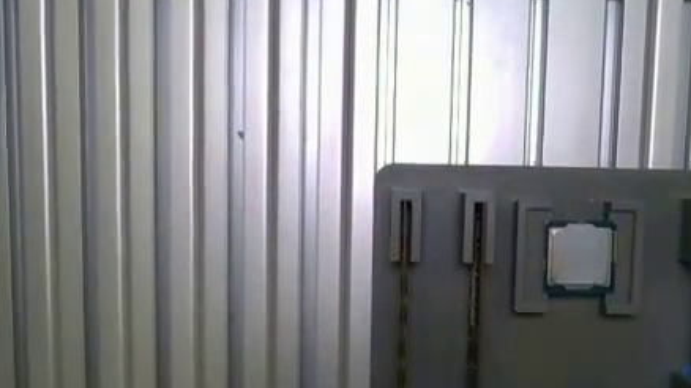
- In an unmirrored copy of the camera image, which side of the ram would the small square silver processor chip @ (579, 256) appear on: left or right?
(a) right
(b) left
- a
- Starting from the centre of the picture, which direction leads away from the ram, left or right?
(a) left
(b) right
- a
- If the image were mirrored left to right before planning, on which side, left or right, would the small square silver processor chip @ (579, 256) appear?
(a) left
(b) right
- a
